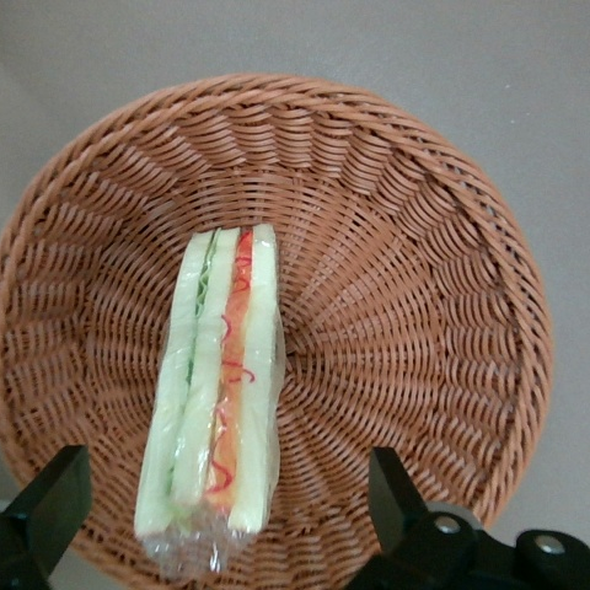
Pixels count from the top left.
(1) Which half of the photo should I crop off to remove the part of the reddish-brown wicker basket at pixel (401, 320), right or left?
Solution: right
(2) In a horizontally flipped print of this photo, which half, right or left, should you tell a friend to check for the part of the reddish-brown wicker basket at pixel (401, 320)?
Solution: left
